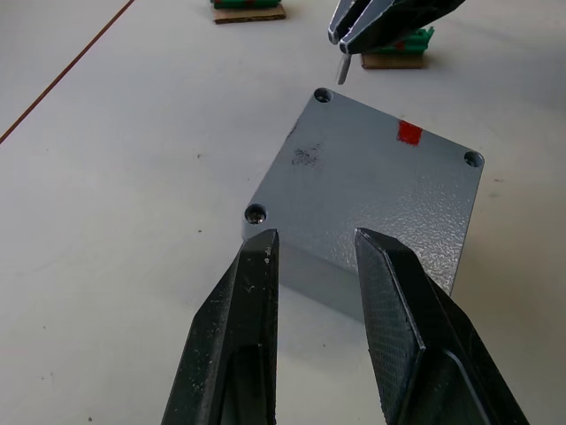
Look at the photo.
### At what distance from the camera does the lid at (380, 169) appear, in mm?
About 136 millimetres

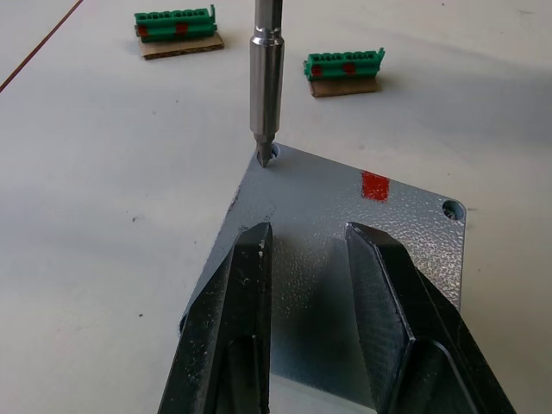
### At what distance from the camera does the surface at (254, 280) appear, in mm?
About 68 millimetres

